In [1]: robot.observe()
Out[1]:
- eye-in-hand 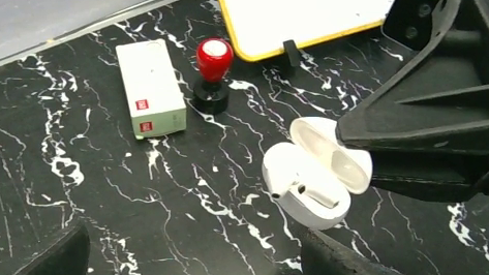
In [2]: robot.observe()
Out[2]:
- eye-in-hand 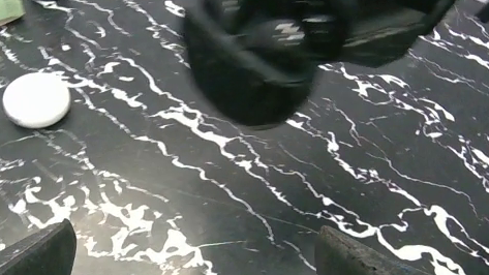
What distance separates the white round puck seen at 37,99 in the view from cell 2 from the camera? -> The white round puck seen at 37,99 in the view from cell 2 sits about 315 mm away.
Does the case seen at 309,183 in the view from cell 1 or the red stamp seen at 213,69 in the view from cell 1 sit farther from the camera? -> The red stamp is further.
